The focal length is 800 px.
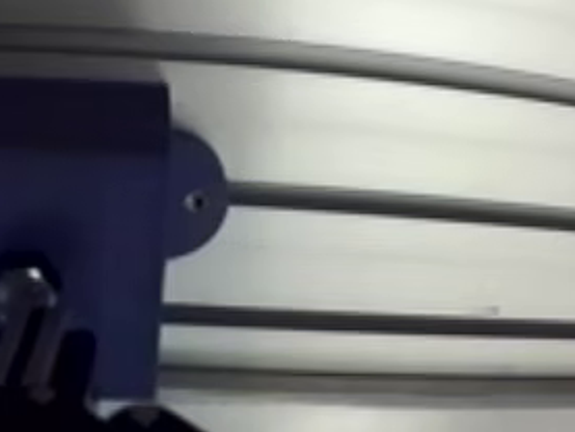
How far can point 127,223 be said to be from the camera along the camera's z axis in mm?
199

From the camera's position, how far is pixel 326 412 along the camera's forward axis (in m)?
0.308

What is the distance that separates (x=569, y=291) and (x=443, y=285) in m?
0.058

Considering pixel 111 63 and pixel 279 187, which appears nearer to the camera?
pixel 111 63

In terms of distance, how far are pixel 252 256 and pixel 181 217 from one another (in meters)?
0.037

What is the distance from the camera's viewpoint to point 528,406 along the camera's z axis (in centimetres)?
32.3

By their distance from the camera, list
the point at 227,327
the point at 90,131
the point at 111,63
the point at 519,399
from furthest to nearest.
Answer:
the point at 519,399 > the point at 227,327 > the point at 111,63 > the point at 90,131

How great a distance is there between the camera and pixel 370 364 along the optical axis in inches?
12.42

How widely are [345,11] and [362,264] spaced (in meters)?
0.094

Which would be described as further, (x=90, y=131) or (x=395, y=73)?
(x=395, y=73)

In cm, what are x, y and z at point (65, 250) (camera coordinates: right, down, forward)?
(-5.7, 0.9, 20.0)

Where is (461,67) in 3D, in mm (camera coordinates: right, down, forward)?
(63, -53, 277)

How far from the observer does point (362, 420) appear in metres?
0.312

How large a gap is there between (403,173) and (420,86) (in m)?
0.032

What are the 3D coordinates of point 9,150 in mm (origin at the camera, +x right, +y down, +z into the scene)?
(-68, -17, 188)

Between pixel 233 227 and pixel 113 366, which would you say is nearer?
pixel 113 366

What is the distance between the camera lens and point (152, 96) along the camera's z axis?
0.240m

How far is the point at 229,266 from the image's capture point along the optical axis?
0.288m

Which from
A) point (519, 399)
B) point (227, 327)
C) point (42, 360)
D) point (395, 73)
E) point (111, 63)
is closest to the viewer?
point (42, 360)

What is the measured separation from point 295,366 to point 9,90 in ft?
0.505

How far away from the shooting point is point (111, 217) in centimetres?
19.8

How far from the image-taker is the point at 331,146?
274mm

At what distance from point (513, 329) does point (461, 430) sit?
0.156ft
